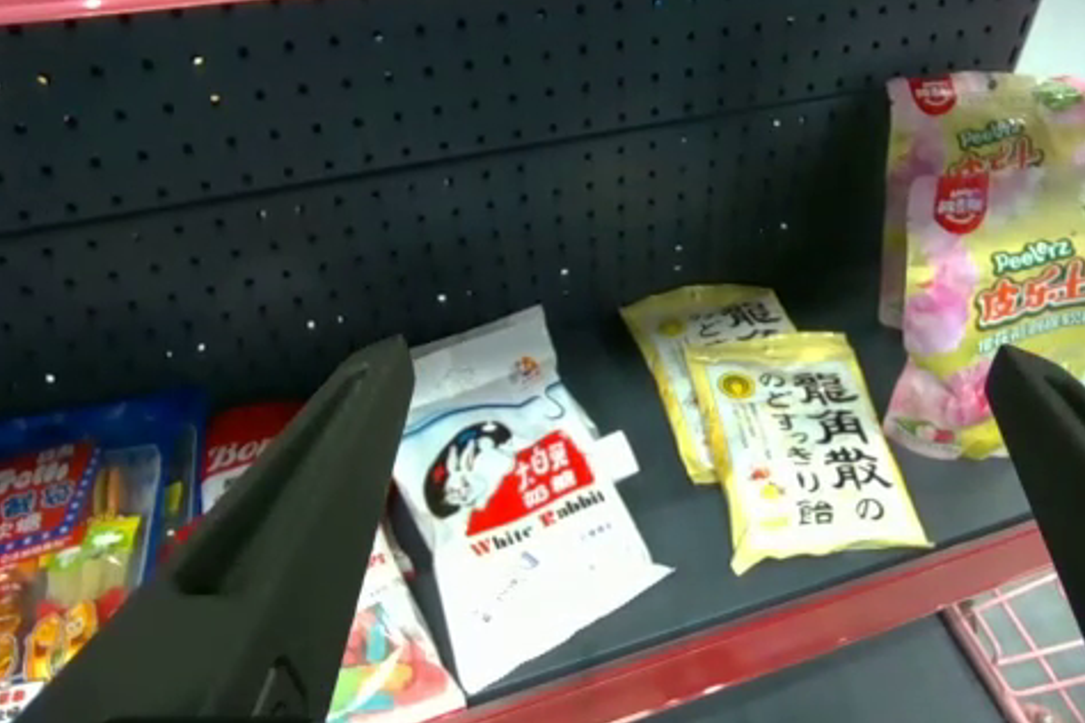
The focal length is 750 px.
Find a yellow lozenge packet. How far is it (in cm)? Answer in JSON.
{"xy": [811, 477], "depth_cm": 50.1}
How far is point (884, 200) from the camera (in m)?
0.646
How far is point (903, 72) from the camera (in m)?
0.569
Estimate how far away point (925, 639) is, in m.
0.861
